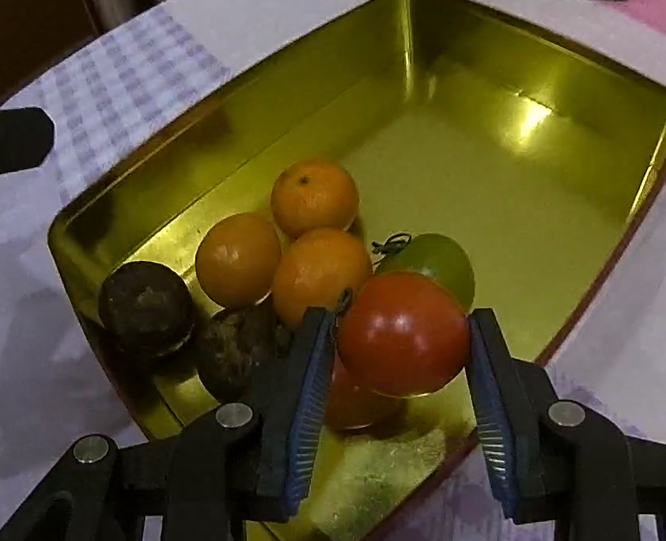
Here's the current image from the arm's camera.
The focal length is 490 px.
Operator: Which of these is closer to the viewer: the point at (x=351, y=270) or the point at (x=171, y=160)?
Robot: The point at (x=351, y=270).
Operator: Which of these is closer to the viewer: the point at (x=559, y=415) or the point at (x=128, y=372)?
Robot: The point at (x=559, y=415).
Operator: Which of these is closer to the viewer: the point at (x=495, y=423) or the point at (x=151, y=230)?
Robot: The point at (x=495, y=423).
